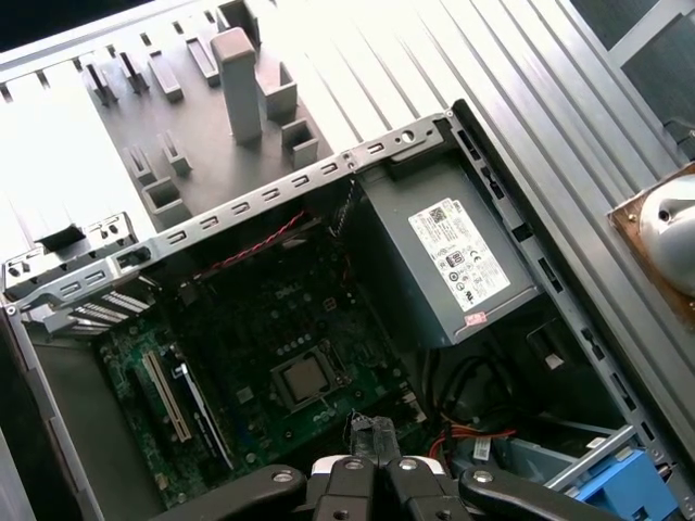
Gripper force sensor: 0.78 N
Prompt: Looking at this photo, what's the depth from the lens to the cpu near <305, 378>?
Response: 406 millimetres

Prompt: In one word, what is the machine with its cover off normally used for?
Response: Computing

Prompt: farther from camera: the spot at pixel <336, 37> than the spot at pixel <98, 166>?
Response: Yes

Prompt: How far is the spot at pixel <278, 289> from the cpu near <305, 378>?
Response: 91 millimetres

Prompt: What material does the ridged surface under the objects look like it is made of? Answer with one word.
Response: Metal

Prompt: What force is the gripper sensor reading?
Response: The gripper force sensor reads 0.78 N.

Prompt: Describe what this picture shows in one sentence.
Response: A black gripper reaches towards an open desktop computer case, with a green circuit board and a grey metal box with a white label inside it.

